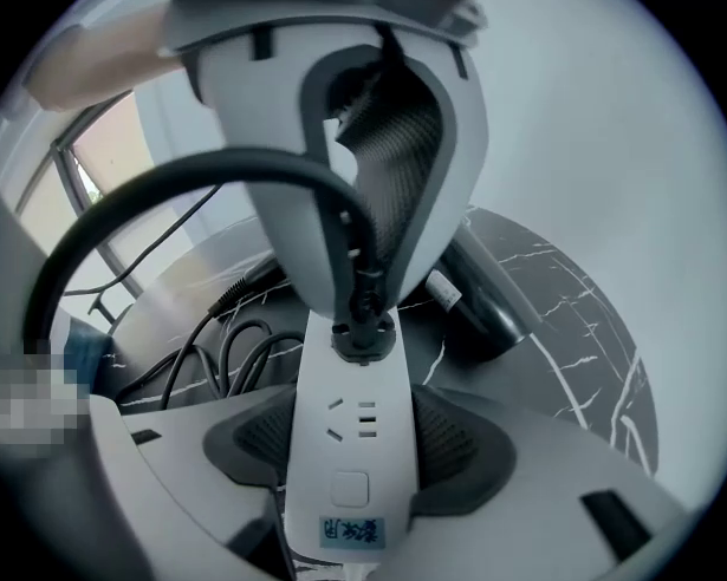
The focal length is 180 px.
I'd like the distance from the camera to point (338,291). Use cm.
7.4 cm
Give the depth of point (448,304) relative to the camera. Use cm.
11.0 cm
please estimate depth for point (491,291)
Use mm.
95 mm
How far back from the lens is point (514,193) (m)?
0.286 m
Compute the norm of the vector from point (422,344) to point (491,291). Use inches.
2.4 in
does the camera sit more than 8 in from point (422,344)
no
